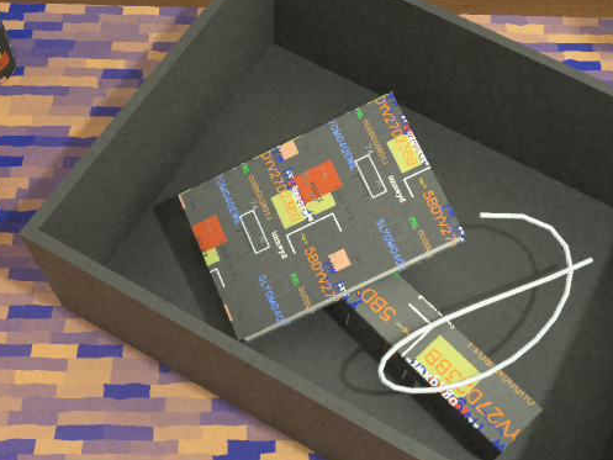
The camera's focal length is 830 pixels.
* **the spot at (267,407) z-depth:** 54.2 cm
* **line length the spot at (267,407) to the book at (320,218):** 13.5 cm
* **the book at (320,218) observed depth:** 58.3 cm
